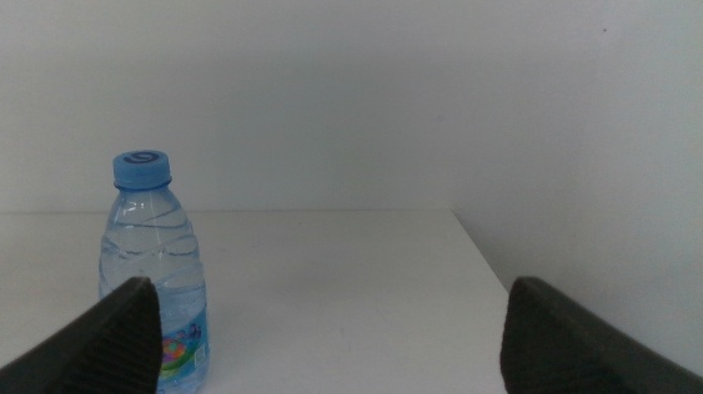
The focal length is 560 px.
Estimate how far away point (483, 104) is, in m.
0.615
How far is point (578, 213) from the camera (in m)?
0.649
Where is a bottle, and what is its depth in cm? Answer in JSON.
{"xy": [149, 242], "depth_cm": 32.3}
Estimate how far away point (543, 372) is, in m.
0.101
